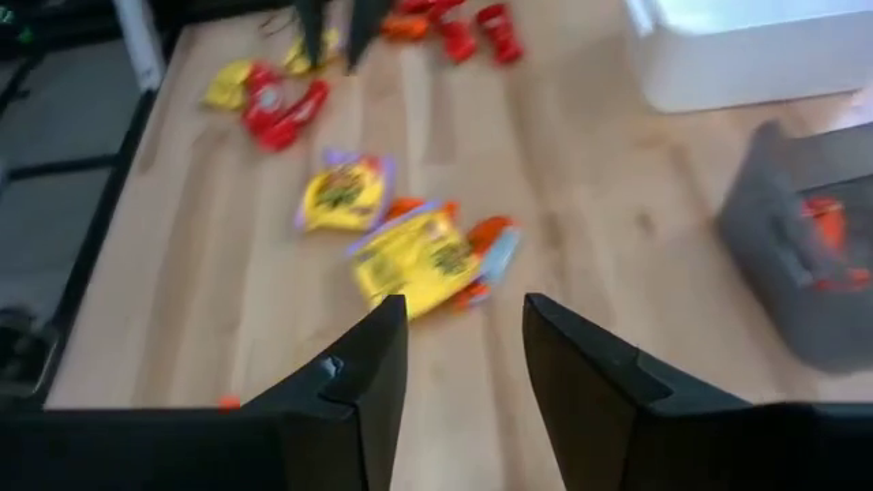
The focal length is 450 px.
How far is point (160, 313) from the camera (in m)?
0.340
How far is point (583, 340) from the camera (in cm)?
8.0
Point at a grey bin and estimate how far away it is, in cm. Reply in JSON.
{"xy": [832, 341], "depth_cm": 23.0}
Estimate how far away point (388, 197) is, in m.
0.363
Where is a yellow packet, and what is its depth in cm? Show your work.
Location: (416, 261)
Endpoints: (365, 296), (459, 232)
Size in pixels = √((459 − 365)² + (296 − 232)²) = 114 px
Actual size ≈ 7.8 cm
Distance = focal length × actual size / size in pixels = 450 × 7.8 / 114 = 30.8 cm
